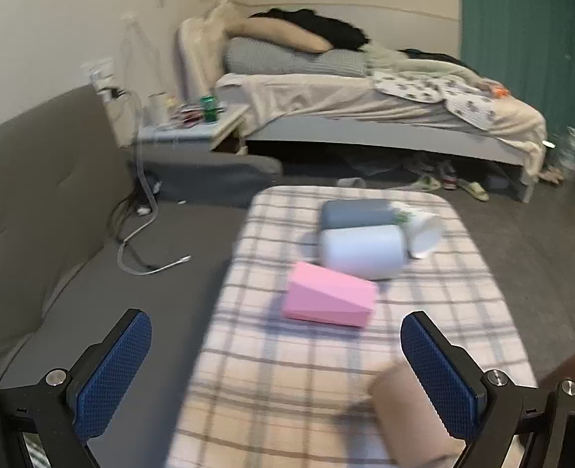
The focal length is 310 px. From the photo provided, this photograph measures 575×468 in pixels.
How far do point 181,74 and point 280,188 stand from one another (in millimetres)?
1274

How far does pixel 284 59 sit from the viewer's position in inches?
60.75

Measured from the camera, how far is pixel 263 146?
194.4 centimetres

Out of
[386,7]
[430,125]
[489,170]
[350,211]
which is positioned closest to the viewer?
[350,211]

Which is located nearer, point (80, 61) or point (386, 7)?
point (80, 61)

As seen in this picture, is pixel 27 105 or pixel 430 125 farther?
pixel 430 125

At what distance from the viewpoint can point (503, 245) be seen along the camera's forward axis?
124.1 centimetres

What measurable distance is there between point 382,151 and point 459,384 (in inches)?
79.98

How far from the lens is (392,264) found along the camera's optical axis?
37.1cm

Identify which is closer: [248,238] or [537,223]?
[248,238]

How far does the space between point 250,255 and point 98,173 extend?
0.651 meters

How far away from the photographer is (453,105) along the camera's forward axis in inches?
52.62

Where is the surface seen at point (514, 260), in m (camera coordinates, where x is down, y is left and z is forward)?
(0.133, -1.076, 1.154)

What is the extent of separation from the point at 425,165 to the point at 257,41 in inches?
51.02

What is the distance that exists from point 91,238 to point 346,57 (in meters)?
1.590

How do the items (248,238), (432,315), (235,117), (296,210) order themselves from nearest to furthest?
(432,315)
(248,238)
(296,210)
(235,117)

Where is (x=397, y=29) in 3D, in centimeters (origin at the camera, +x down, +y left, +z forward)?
(-196.5, -108.8, 234.0)

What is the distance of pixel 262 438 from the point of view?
0.237 m

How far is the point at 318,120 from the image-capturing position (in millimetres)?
1525

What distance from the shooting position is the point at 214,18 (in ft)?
5.217

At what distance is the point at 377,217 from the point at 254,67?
1.513m

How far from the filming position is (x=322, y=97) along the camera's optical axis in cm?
148.2

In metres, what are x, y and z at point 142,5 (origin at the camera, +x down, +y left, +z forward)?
(-1.028, 0.644, 0.978)
